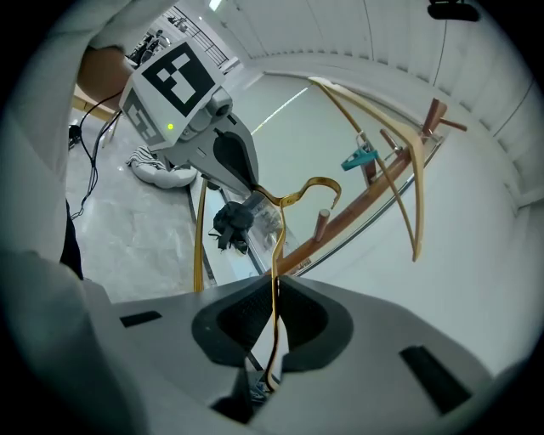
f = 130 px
- Check: the blue clip @ <359, 159> nearer than 0.1 meters to camera? (yes/no)
- no
- From this vantage point, how far off is the spot at <276, 161>?
- roughly 1.35 meters
- What's the camera depth reading for the spot at <332, 165>?
- roughly 1.05 meters
- Who's closer to the camera, the spot at <191, 206> or the spot at <189, 135>?
- the spot at <189, 135>
- Give me the range from the camera to the spot at <276, 132>.
- roughly 1.45 meters
- Camera distance of the spot at <267, 203>?
- roughly 1.51 meters
